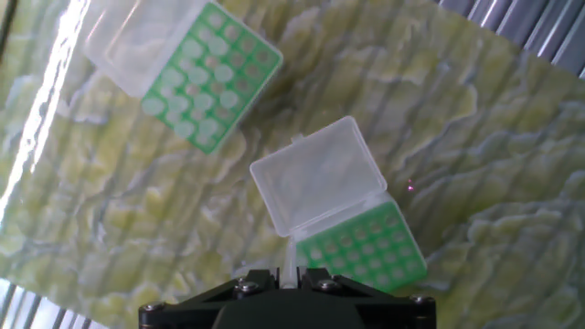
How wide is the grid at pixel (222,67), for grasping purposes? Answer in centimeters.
8.5
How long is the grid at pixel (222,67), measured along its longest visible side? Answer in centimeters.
12.2
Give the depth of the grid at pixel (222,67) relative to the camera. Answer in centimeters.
38.8
